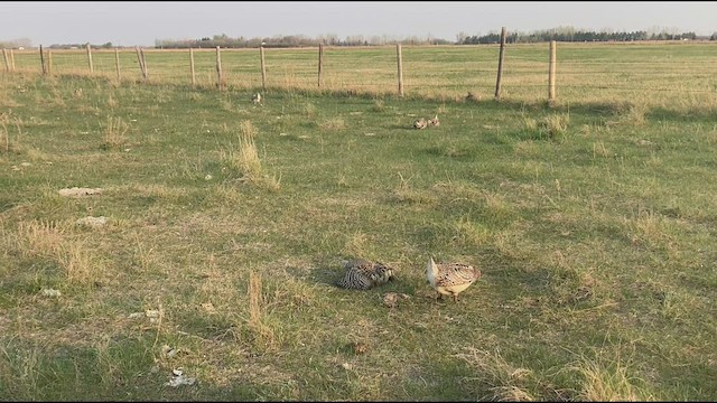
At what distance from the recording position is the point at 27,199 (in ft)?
22.2

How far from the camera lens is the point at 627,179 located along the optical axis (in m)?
7.74

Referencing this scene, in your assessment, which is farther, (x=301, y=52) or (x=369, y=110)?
(x=301, y=52)

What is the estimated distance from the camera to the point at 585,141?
10.4 metres

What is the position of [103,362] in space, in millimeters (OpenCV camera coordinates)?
(-1438, 907, 3361)

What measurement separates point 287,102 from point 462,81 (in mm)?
11633

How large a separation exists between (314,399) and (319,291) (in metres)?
1.39

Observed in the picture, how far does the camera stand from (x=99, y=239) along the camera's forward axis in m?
5.61

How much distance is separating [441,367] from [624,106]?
11842 millimetres

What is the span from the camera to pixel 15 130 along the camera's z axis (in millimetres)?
12078

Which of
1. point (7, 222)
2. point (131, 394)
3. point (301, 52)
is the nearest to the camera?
point (131, 394)

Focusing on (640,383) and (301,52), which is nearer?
(640,383)

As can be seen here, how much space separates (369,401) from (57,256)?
127 inches

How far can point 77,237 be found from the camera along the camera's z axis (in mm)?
5480

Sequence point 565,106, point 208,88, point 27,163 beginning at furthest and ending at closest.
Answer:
point 208,88
point 565,106
point 27,163

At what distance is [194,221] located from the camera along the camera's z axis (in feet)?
20.2

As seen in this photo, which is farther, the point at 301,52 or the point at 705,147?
the point at 301,52

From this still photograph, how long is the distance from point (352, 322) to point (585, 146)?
7256 millimetres

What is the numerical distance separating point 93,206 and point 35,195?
0.89 meters

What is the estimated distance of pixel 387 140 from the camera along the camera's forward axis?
10883 mm

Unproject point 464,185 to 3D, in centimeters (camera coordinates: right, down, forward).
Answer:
(132, -20, 745)

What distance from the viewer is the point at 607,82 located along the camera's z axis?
2405 centimetres

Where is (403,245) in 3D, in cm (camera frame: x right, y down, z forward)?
(42, 41, 546)
